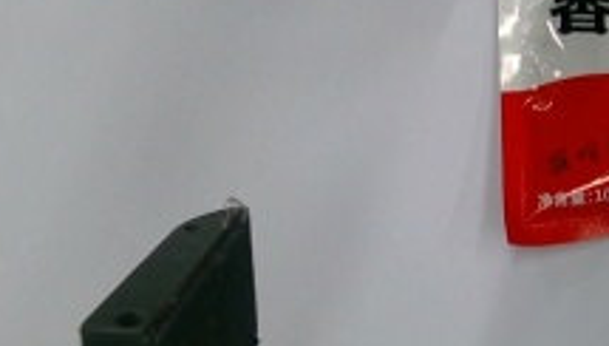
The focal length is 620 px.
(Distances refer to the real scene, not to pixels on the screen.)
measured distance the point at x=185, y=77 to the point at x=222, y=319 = 234 mm
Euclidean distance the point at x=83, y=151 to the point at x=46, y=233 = 43 mm
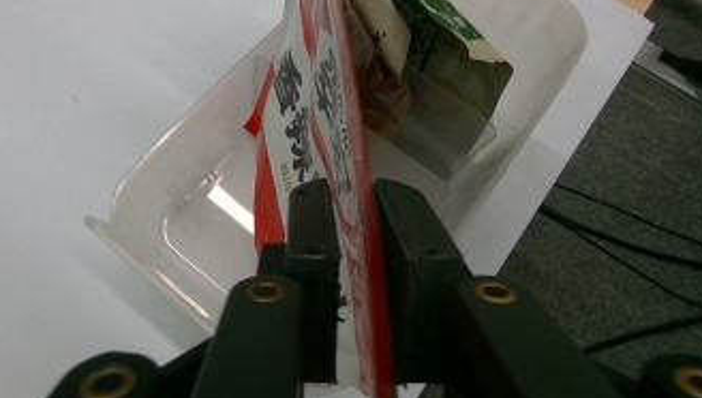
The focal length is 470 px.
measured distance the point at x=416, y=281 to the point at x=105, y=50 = 309 mm
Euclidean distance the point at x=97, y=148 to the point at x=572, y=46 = 278 mm
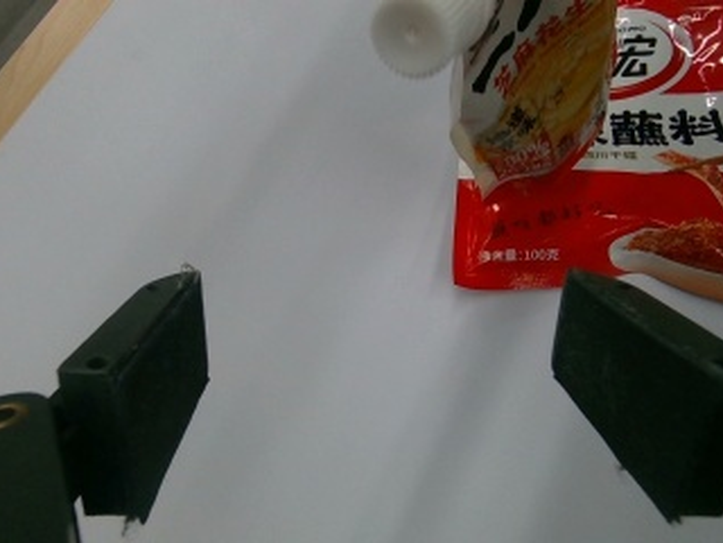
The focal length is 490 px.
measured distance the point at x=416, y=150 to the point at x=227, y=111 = 133 mm
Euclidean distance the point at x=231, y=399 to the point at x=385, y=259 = 113 mm
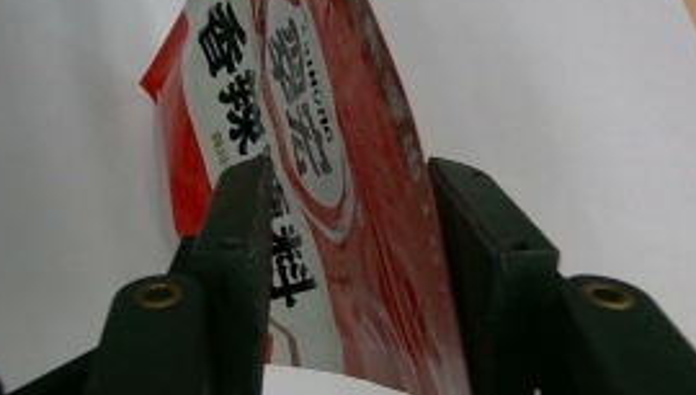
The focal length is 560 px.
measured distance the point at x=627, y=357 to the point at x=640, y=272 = 321 mm
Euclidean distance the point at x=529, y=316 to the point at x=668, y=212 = 338 mm
